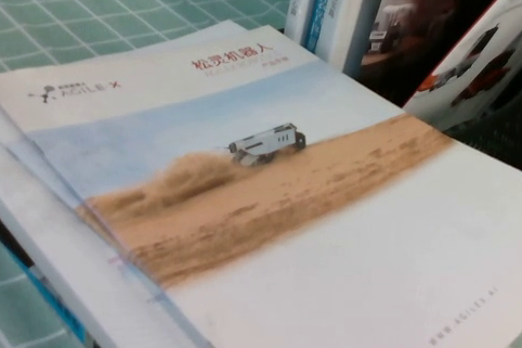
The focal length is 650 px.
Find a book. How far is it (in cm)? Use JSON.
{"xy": [310, 224], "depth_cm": 30.2}
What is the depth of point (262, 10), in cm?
67.3
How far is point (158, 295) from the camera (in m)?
0.26
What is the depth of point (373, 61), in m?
0.44
